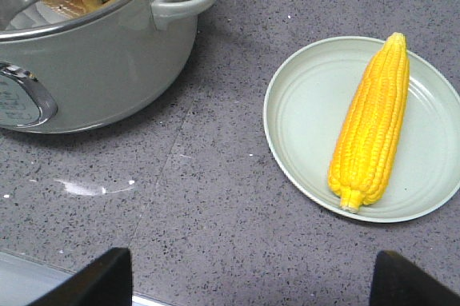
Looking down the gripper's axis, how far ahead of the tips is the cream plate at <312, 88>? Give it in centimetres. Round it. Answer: About 30 cm along the axis.
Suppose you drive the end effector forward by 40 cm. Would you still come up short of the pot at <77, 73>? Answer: Nope
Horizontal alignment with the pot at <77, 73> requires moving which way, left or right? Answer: Left, I think.
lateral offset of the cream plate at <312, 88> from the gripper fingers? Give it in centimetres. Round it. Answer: 6 cm to the right, approximately.
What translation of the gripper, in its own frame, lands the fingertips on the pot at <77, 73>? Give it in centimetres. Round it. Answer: The gripper should go 12 cm to the left, 4 cm up and 18 cm forward.
